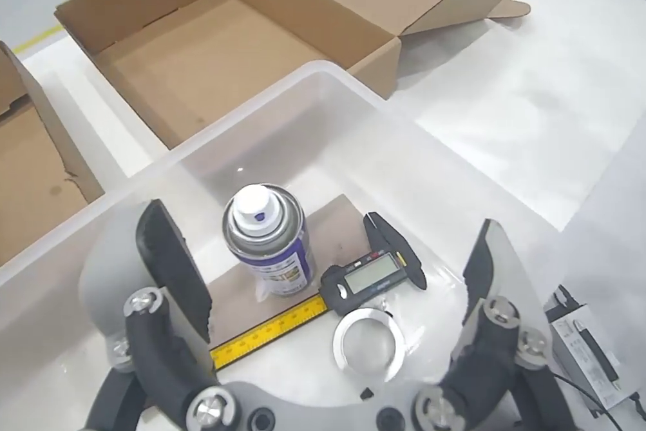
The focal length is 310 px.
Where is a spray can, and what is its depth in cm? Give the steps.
Position in the image: (264, 220)
Opposite edges: (245, 263), (303, 211)
Size in the image = √((303 - 245)² + (263 - 211)²) = 78 px
Real size ≈ 4.0 cm
Distance = focal length · real size / size in the image = 310 · 4.0 / 78 = 15.9 cm
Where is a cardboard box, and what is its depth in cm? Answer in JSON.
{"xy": [207, 24], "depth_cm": 39.5}
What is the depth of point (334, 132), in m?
0.257
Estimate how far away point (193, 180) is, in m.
0.198
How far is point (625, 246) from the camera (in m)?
0.983
